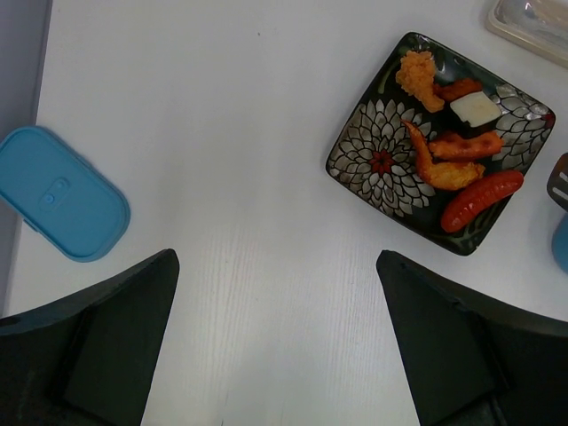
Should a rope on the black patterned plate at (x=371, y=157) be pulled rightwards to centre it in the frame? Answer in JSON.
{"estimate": "no"}
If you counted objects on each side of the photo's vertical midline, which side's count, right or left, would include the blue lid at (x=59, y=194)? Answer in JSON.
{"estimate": "left"}
